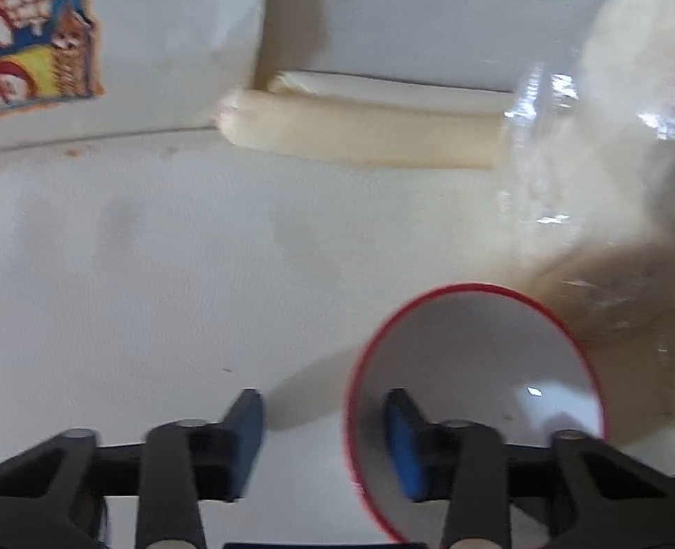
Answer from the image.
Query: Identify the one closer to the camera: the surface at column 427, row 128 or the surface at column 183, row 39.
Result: The surface at column 183, row 39, I think.
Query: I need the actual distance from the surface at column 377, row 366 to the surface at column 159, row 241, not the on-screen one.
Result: Around 92 mm.
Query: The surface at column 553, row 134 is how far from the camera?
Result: It's 147 mm away.
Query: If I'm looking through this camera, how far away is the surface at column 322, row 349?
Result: About 183 mm from the camera.
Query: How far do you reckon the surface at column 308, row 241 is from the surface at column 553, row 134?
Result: Estimated: 97 mm.
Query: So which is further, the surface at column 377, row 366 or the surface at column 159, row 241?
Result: The surface at column 159, row 241 is farther.
